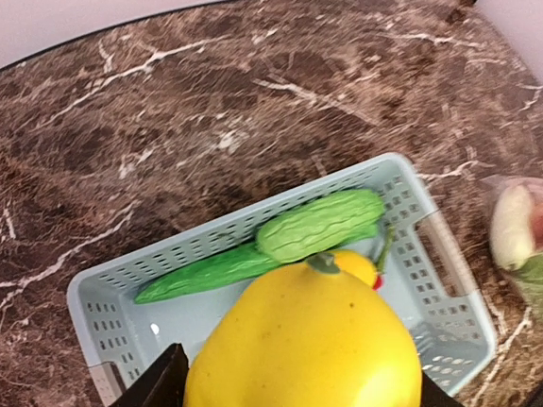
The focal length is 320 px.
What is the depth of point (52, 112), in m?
0.328
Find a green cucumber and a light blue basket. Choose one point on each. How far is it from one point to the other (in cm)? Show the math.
Green cucumber: pixel (242, 262), depth ≈ 27.1 cm
Light blue basket: pixel (123, 335), depth ≈ 23.5 cm
Offset across the image ≈ 11.8 cm
Depth offset = 27.1 - 23.5 = 3.6 cm
Distance = √(offset across the image² + depth offset²) = √(11.8² + 3.6²) = 12.3 cm
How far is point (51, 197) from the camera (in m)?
0.290
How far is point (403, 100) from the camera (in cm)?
41.6
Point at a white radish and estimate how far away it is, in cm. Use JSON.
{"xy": [511, 236], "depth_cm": 29.6}
